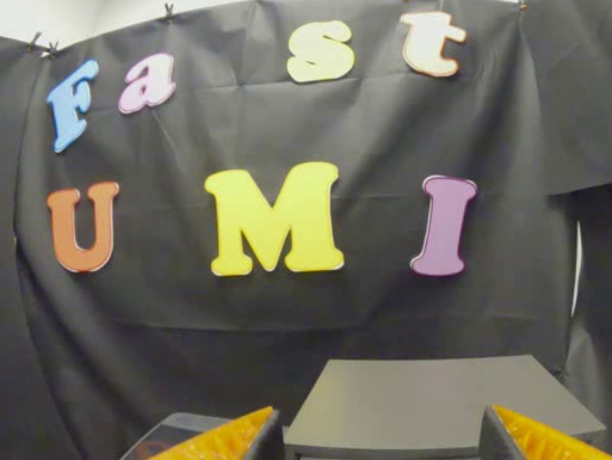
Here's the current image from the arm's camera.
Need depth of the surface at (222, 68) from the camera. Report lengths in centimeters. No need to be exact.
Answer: Roughly 65 cm from the viewpoint.
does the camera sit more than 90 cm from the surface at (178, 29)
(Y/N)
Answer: N.
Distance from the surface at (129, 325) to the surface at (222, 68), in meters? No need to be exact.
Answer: Around 0.55 m.
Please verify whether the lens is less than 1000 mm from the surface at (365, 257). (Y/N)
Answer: Y.
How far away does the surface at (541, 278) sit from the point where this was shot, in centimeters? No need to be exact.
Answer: Approximately 51 cm.
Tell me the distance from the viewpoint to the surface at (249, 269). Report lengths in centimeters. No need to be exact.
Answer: 61 cm.
